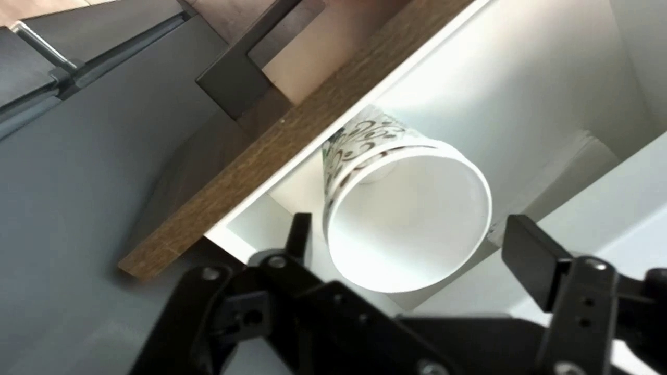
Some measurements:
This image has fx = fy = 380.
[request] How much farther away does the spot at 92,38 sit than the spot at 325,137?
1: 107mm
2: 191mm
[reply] 2
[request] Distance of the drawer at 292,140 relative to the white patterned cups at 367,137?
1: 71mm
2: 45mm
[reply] 2
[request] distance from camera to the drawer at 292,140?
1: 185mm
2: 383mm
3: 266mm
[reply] 1
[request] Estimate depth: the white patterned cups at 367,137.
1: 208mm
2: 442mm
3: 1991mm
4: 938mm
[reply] 1
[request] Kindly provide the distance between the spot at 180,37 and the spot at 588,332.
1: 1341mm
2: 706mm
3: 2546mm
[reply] 2
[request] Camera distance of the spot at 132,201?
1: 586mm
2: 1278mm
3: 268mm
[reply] 3
